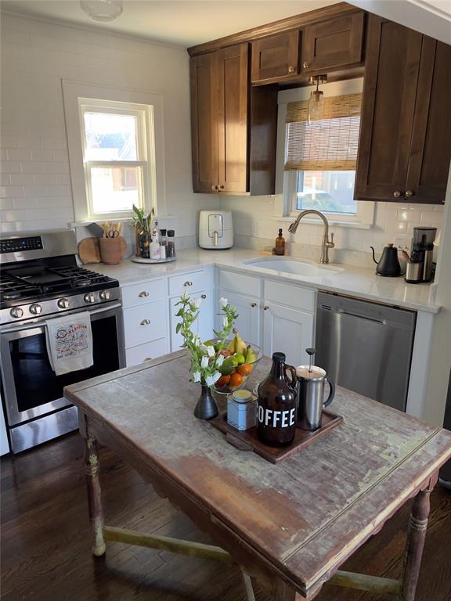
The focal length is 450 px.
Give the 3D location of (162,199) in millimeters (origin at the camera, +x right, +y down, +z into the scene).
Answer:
(-530, -853, 3816)

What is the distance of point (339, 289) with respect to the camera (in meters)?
2.70

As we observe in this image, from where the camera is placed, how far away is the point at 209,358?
146 cm

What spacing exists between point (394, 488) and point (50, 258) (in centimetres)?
272

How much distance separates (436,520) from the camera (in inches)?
84.9

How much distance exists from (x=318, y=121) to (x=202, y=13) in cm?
108

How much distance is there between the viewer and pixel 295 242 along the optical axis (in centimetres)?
365

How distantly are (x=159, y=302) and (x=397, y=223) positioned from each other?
5.63 feet

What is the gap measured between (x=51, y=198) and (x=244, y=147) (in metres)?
1.46

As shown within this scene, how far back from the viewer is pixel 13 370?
253cm

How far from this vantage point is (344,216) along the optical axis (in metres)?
3.32

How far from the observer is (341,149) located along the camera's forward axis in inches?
126

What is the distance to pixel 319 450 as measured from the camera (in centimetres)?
134

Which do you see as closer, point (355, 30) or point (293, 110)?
point (355, 30)

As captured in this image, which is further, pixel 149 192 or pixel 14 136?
pixel 149 192

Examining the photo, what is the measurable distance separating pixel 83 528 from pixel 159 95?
3099 millimetres

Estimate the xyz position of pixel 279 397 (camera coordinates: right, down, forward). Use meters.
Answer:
(0.15, 0.28, 1.29)

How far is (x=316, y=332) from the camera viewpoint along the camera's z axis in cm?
290

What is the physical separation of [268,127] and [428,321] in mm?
2003

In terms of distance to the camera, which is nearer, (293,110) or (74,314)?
(74,314)

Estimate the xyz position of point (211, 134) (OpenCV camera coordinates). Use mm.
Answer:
(-111, -1347, 3689)

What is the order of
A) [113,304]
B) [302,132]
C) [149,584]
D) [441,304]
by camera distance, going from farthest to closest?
[302,132], [113,304], [441,304], [149,584]

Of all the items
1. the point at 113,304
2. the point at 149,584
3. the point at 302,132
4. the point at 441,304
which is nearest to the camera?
the point at 149,584
